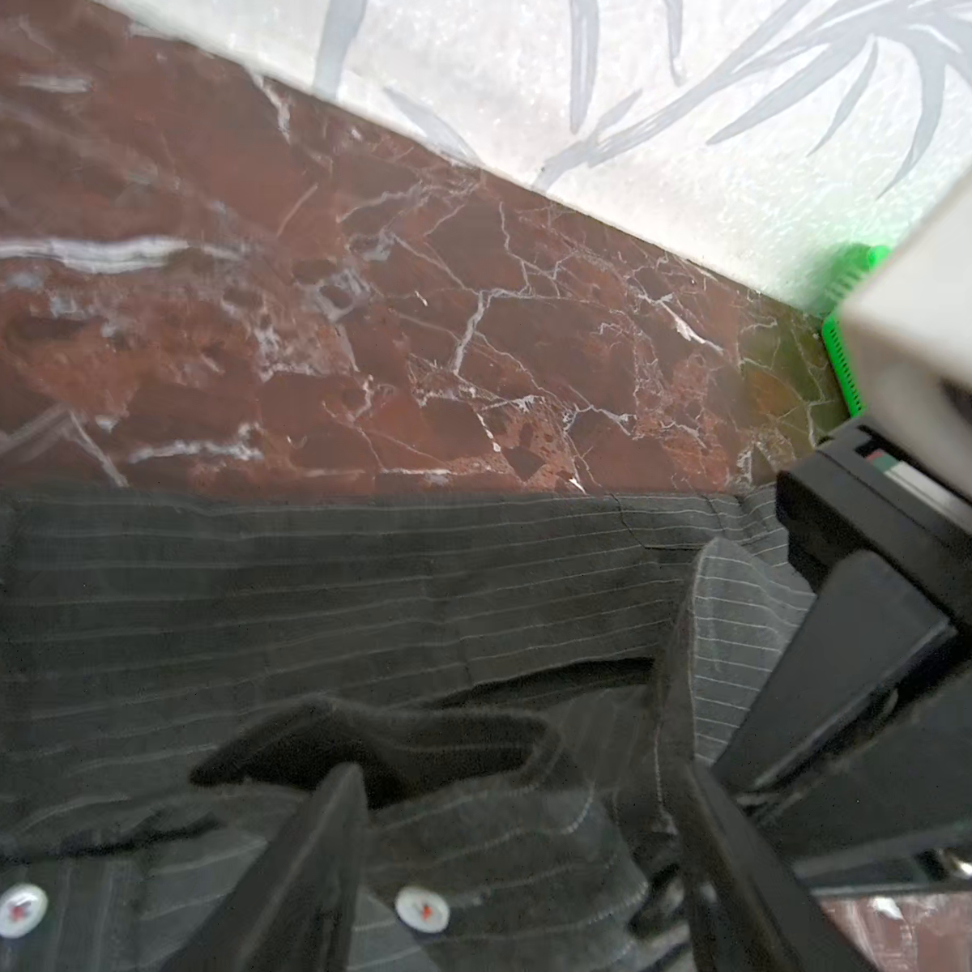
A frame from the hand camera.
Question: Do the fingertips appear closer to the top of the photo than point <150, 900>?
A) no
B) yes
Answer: B

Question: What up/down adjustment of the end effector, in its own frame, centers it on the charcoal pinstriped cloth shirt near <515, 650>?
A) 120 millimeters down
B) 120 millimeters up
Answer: A

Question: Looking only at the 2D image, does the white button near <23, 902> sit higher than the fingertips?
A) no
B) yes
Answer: A

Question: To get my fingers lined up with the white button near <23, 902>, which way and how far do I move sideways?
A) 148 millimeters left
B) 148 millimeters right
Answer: A

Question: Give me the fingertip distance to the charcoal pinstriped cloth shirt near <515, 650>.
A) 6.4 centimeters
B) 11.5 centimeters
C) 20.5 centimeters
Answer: C

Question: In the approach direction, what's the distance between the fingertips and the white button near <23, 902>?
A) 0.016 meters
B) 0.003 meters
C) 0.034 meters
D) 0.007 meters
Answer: C

